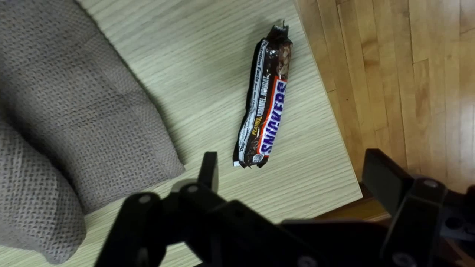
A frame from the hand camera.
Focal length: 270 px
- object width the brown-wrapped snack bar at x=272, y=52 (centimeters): 3.1
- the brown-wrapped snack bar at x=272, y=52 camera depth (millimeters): 214
